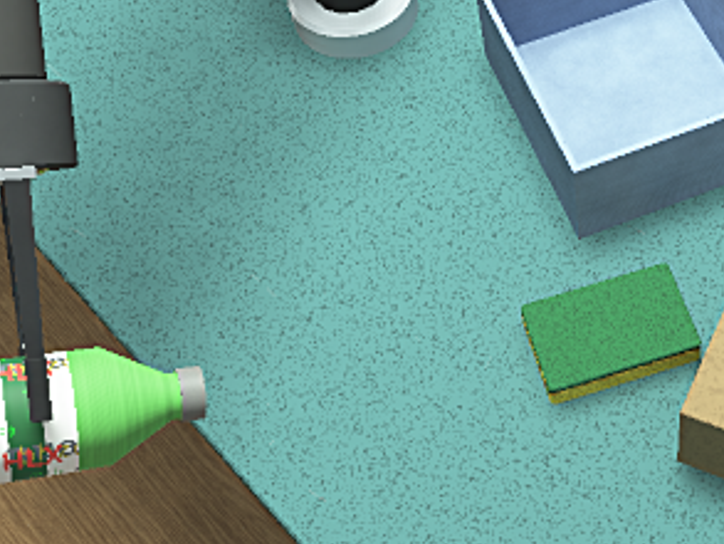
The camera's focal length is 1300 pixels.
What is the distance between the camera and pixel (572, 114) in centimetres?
approximately 105.1cm
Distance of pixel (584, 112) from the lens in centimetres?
approximately 105.0cm
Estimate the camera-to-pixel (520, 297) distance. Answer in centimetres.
approximately 97.1cm
